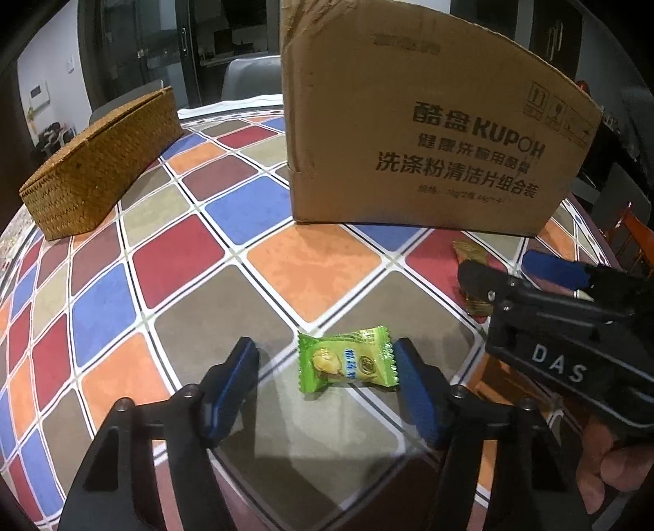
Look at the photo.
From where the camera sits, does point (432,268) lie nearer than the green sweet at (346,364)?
no
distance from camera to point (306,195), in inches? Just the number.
6.0
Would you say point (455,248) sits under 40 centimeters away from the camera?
yes
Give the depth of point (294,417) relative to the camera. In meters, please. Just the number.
0.103
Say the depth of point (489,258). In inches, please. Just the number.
6.4
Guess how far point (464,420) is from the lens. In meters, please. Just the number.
0.057
